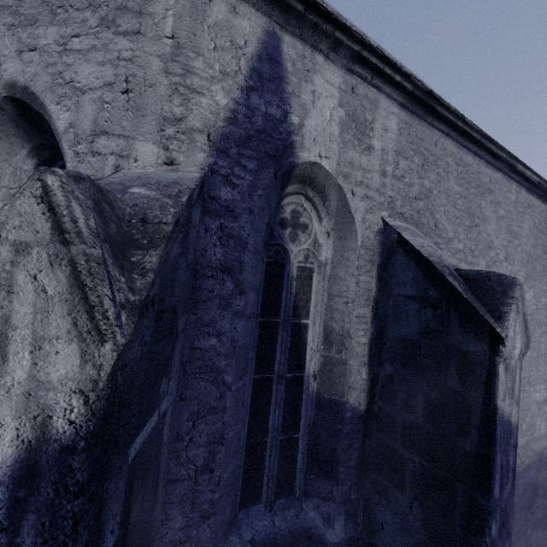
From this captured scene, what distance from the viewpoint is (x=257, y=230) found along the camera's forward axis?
258 cm

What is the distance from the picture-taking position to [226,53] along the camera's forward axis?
230 centimetres

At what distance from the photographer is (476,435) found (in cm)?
232

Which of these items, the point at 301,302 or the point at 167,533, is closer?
the point at 167,533

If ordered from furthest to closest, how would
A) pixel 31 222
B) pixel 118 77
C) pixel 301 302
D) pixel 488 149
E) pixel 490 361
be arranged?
1. pixel 488 149
2. pixel 301 302
3. pixel 490 361
4. pixel 118 77
5. pixel 31 222

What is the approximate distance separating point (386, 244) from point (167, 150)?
2511mm

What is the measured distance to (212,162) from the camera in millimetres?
2244

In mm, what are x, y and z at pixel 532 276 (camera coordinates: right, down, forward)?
(5244, 61, 5547)

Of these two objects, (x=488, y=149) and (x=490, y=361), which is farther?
(x=488, y=149)

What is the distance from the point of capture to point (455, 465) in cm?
242

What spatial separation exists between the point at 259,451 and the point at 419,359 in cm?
189

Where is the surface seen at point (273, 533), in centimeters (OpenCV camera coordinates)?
(0, 258, 271)

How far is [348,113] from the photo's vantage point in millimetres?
2992

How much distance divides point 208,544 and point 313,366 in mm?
1753

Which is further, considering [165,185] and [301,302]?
[301,302]

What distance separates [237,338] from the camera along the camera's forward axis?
2.37 meters

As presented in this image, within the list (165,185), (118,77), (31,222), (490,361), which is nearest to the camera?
(31,222)

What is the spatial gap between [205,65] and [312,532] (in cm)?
453

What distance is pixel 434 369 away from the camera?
2.65 meters

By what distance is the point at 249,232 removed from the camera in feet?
7.92

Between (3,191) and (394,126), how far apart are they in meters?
4.25

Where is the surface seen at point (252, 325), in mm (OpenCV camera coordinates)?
(-203, 502, 2654)

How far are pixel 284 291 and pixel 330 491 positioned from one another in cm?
225
